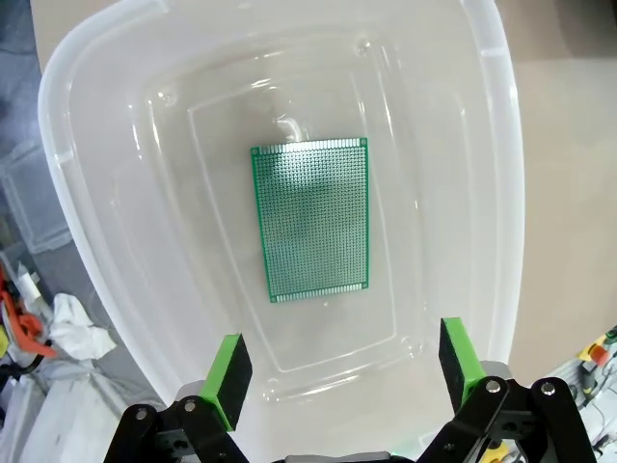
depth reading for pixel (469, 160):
7in
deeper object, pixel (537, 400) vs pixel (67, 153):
pixel (67, 153)
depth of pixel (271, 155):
9in
